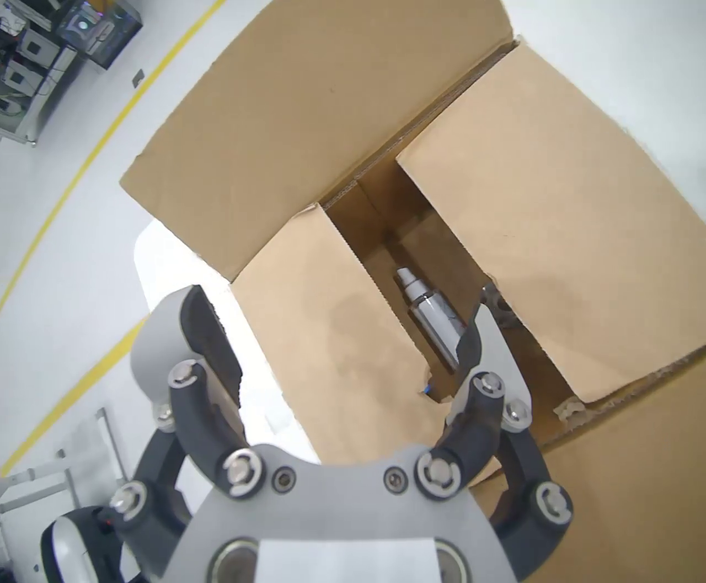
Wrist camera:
In this image, the depth of the spot at pixel (608, 403) is roughly 143 millimeters.
The spot at pixel (583, 168) lies at roughly 165 millimeters from the camera.
The distance from the camera to the spot at pixel (497, 157) is 185 millimeters.
Along the camera's viewing axis, the spot at pixel (172, 20) is 1610 millimeters out.
The photo places the spot at pixel (604, 161) at a depth of 161 millimeters.
In terms of distance to the camera, between the spot at pixel (241, 19) and the spot at pixel (339, 282) the larger belongs to the spot at pixel (241, 19).
